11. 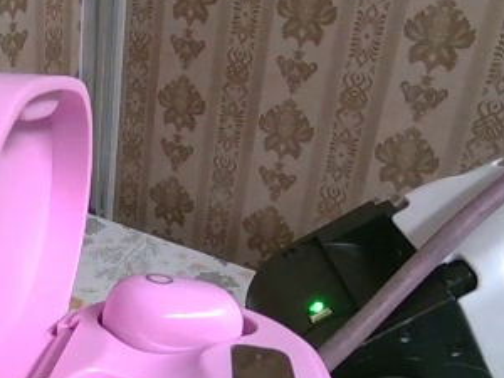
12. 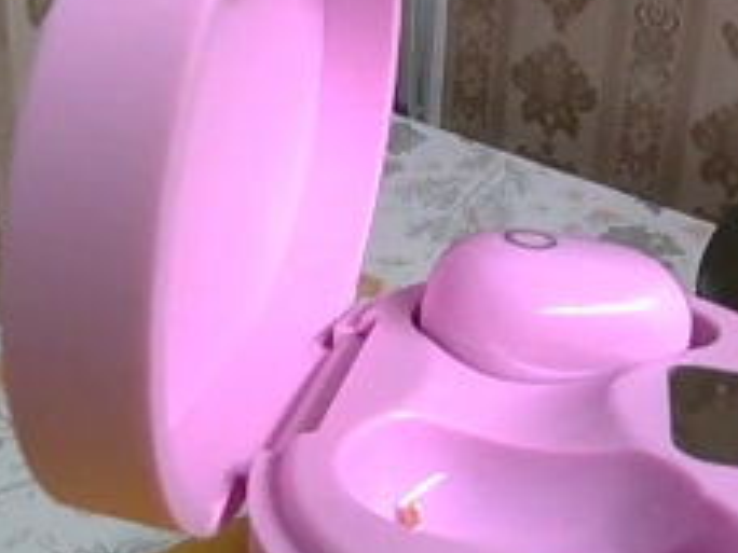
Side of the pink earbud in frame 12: right.
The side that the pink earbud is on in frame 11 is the left.
